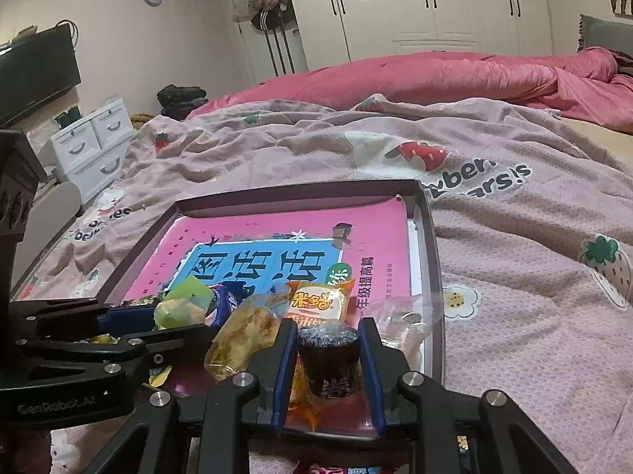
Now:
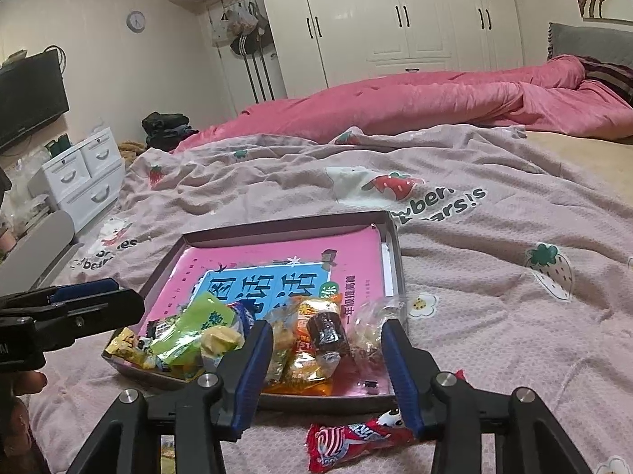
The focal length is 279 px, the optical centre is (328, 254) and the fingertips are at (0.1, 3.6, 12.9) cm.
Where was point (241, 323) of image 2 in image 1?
[220, 311]
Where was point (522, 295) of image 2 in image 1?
[578, 298]
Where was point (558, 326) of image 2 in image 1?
[618, 341]
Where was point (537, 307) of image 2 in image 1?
[593, 314]
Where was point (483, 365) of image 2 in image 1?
[536, 390]
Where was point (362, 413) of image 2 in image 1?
[363, 449]
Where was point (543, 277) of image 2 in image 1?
[600, 276]
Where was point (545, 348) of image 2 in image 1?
[607, 370]
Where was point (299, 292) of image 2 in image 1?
[300, 275]
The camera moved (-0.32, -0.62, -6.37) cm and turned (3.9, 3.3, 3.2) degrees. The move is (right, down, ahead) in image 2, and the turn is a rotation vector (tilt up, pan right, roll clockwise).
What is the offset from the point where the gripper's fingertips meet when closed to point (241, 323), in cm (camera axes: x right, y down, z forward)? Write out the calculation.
In image 1: (220, 311)
Lens distortion: small
Corrected for the turn = (220, 311) rotated by (-3.9, -3.3, -3.2) degrees = (203, 339)
Disparity in x = 203 − 241 = -38 px
Pixels from centre = 203 − 328 = -125 px
Depth = (focal length × move right − pixels from centre × move ahead) / disparity = (279 × (-0.32) − (-125) × (-6.37)) / (-38) = (-89.28 − 796.25) / (-38) = -885.53 / (-38) = 23.3 cm
Right of the camera ≈ -7.7 cm
Down from the camera ≈ 6.1 cm
Offset = (right, down, depth) − fingertips = (-7.7, 6.1, 23.3) − (0.1, 3.6, 12.9) = (-7.8, 2.5, 10.4) cm
Between the fingers? no
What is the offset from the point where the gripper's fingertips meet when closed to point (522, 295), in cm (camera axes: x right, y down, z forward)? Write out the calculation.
In image 1: (578, 298)
Lens distortion: too large to triangulate
Depth ≈ 21.5 cm
Right of the camera ≈ 18.3 cm
Down from the camera ≈ 3.9 cm
Offset = (right, down, depth) − fingertips = (18.3, 3.9, 21.5) − (0.1, 3.6, 12.9) = (18.2, 0.3, 8.6) cm
Between the fingers? no
